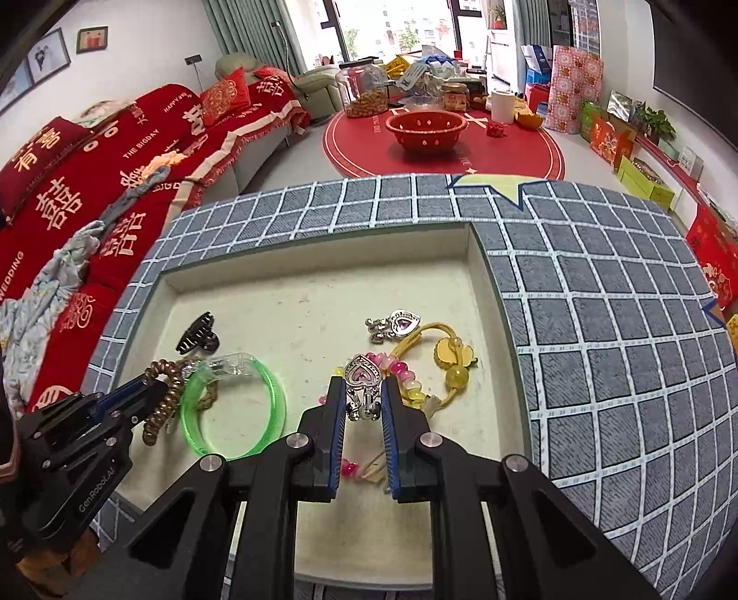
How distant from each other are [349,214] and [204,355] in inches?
7.34

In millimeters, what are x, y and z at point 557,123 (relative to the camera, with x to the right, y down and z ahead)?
(1507, -1478, 1401)

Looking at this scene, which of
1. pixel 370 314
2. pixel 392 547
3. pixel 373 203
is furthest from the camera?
pixel 373 203

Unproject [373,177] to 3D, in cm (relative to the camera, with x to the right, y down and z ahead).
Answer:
(1.4, -15.7, 29.8)

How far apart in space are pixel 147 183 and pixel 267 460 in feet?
4.24

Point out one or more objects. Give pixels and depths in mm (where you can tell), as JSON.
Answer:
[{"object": "silver heart-shaped clip", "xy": [365, 374], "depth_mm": 131}, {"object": "pink-and-yellow bead bracelet", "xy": [406, 369]}, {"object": "red bowl", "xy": [425, 129]}, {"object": "yellow cord charm", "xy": [455, 360]}, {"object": "cream tray", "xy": [323, 258], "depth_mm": 214}, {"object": "green bangle", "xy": [231, 406]}]

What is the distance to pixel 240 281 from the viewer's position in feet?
0.77

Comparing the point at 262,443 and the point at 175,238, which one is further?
the point at 175,238

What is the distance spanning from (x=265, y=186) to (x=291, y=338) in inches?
63.84

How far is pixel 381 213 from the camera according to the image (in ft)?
0.85

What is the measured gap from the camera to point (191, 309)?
23.7 cm

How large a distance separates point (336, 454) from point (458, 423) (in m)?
0.09

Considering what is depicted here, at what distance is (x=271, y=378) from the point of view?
0.540ft

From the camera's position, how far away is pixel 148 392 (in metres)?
0.14

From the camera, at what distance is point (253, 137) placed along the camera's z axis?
1.23 m

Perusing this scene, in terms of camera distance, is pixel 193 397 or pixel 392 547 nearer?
pixel 392 547

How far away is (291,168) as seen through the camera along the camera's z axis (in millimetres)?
1594

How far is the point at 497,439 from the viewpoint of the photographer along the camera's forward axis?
132 millimetres
